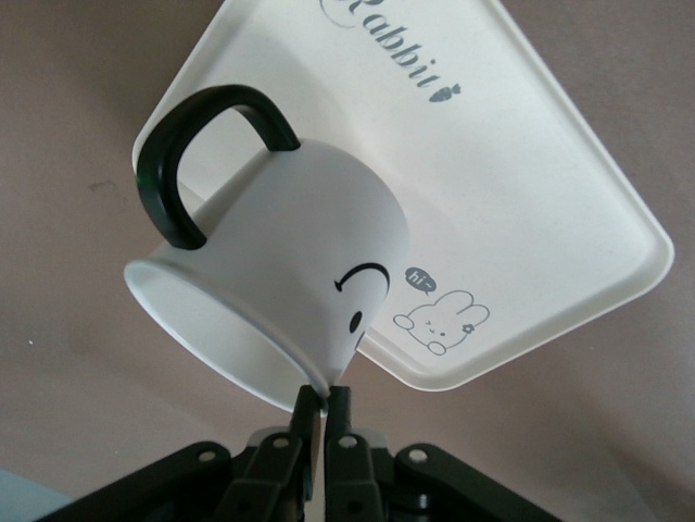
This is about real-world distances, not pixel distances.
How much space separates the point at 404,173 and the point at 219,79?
0.119 m

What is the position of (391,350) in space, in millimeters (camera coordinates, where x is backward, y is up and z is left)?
(-355, -72, -34)

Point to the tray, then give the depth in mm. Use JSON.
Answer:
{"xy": [521, 163], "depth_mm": 248}

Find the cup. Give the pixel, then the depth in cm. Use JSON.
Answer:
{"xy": [285, 285], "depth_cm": 13.4}

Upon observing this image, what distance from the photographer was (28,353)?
1.324ft

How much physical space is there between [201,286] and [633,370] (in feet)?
1.175

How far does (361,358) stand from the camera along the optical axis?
0.364m

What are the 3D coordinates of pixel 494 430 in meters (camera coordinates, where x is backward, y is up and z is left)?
(-0.409, -0.160, -0.140)

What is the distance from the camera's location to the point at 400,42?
0.215 m

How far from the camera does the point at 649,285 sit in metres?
0.280

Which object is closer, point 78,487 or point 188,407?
point 188,407

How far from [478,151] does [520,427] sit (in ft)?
0.943

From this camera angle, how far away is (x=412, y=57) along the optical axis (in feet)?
0.719

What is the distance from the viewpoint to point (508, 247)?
0.931 ft

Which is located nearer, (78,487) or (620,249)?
(620,249)

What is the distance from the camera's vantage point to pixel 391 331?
0.341m

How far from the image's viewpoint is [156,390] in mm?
421

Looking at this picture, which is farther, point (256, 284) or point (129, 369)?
point (129, 369)

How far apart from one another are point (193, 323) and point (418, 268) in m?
0.169
